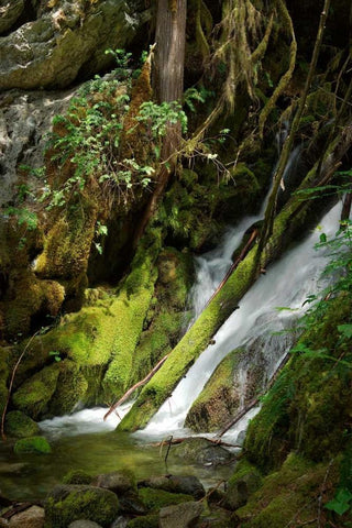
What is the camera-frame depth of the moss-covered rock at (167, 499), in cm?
294.7
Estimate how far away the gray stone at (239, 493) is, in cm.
262.9
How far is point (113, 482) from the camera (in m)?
2.977
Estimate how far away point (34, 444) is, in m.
4.527
